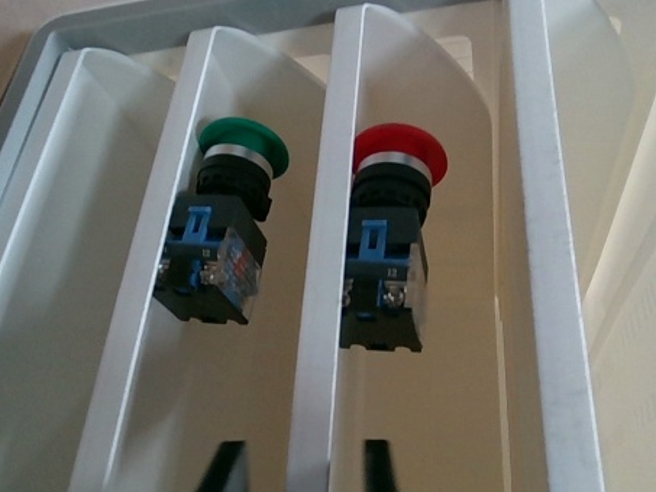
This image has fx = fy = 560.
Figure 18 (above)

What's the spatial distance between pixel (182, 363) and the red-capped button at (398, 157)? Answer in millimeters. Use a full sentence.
From pixel (182, 363) to the red-capped button at (398, 157) it is 108 mm.
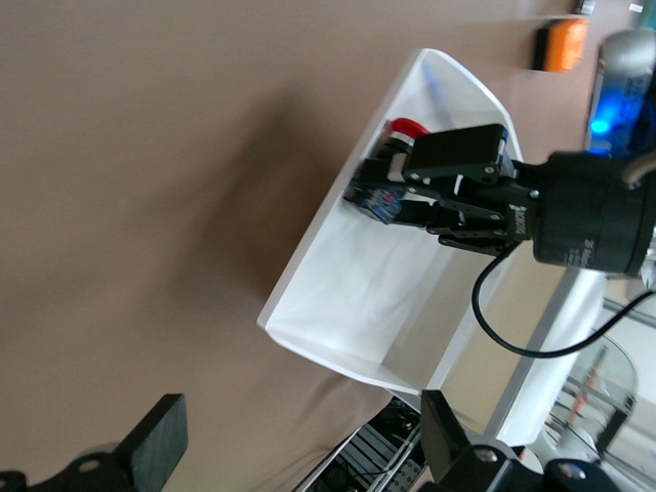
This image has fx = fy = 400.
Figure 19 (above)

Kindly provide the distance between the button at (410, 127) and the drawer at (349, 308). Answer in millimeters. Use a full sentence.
Measured in 3D, the distance from the button at (410, 127) to the drawer at (349, 308) is 182 mm.
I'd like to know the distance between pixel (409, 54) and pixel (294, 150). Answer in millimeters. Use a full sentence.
A string stretched from pixel (409, 54) to pixel (294, 150) would measure 224 mm.
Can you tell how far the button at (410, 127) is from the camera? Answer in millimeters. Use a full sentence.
The distance from the camera to the button at (410, 127) is 323 mm.
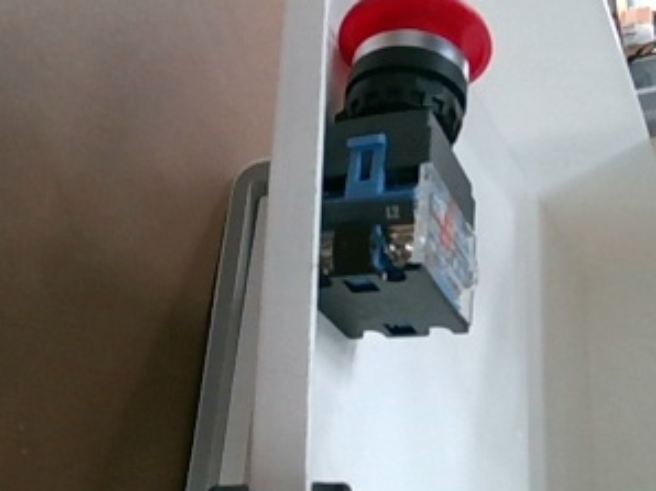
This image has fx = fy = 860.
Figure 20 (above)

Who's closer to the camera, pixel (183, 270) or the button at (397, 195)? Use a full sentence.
The nearer to the camera, of pixel (183, 270) and the button at (397, 195), is the button at (397, 195).
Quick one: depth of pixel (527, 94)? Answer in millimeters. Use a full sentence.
Looking through the camera, pixel (527, 94) is about 324 mm away.
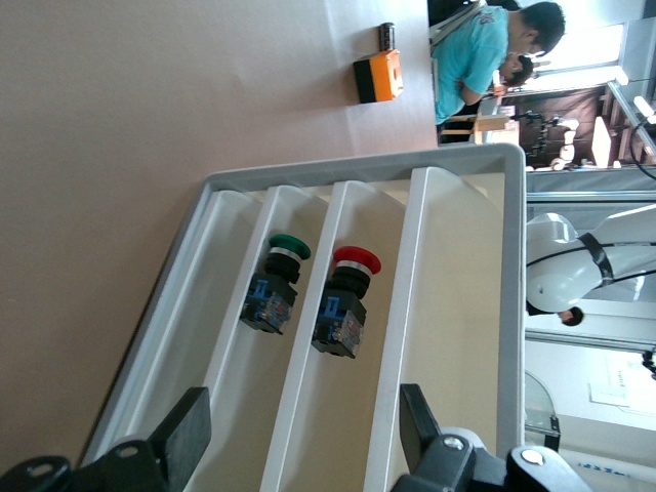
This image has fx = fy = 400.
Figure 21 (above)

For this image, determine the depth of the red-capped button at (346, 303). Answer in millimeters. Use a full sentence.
Relative to the camera, the red-capped button at (346, 303) sits at a depth of 282 mm.
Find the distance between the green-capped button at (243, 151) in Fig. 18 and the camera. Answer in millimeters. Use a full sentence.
The green-capped button at (243, 151) in Fig. 18 has a depth from the camera of 224 mm.
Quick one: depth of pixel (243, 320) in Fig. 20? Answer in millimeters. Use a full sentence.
Pixel (243, 320) in Fig. 20 sits 407 mm from the camera.
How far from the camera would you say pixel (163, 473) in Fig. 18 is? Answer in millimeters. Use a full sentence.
The z-distance from the camera to pixel (163, 473) in Fig. 18 is 186 mm.
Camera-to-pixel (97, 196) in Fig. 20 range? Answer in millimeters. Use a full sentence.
The camera is separated from pixel (97, 196) in Fig. 20 by 347 mm.
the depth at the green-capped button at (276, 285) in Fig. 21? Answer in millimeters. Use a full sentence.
Along the camera's viewing axis, the green-capped button at (276, 285) in Fig. 21 is 314 mm out.
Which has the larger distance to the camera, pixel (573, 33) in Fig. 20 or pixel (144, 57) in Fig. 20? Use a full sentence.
Of pixel (573, 33) in Fig. 20 and pixel (144, 57) in Fig. 20, the one with the larger depth is pixel (144, 57) in Fig. 20.
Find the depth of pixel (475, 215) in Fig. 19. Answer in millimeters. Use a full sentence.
In camera coordinates, pixel (475, 215) in Fig. 19 has a depth of 293 mm.
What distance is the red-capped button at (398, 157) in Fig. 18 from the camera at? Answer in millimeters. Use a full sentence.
The distance between the lens and the red-capped button at (398, 157) in Fig. 18 is 202 mm.
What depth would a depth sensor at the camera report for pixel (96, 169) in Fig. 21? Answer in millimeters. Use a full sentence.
The distance from the camera to pixel (96, 169) in Fig. 21 is 294 mm.
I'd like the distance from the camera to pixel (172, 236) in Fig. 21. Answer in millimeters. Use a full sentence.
Pixel (172, 236) in Fig. 21 is at a depth of 360 mm.
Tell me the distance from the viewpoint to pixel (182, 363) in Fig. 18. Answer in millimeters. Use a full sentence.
The depth at pixel (182, 363) in Fig. 18 is 202 mm.
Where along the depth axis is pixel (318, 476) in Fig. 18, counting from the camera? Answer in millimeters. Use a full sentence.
The distance from the camera to pixel (318, 476) in Fig. 18 is 146 mm.
